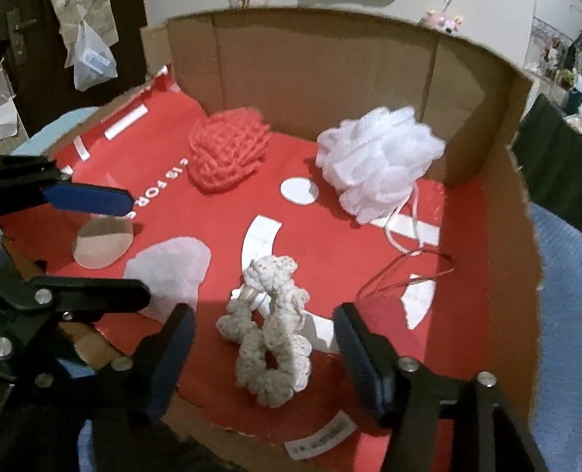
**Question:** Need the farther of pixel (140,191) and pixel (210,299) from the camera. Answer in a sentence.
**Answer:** That's pixel (140,191).

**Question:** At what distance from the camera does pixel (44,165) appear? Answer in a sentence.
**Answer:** The camera is 12.7 cm from pixel (44,165).

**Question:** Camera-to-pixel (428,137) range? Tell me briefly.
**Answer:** About 17.1 cm from the camera.

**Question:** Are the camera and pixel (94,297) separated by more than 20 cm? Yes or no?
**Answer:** No

